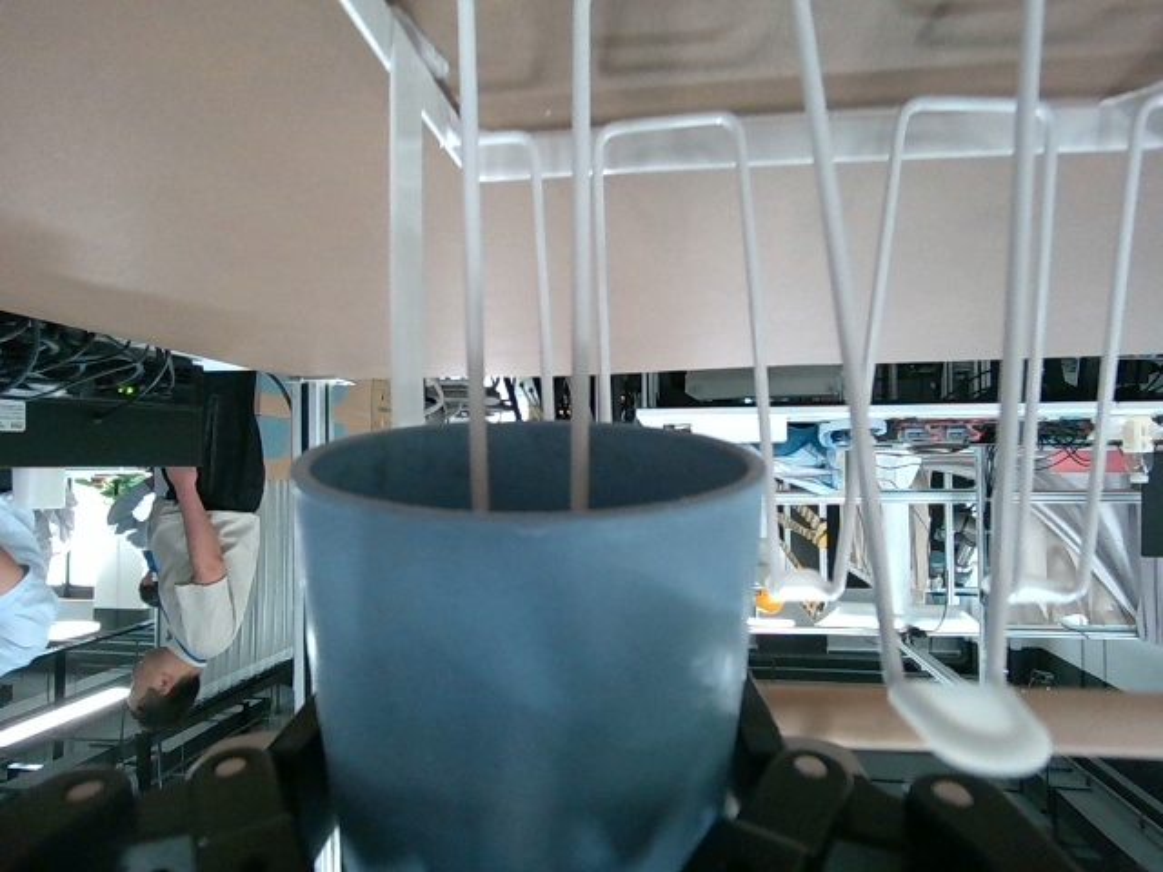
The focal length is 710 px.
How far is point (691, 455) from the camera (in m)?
0.129
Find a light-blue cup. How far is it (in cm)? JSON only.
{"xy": [531, 663], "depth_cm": 8.2}
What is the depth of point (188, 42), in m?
0.187
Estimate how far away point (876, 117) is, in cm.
22.2
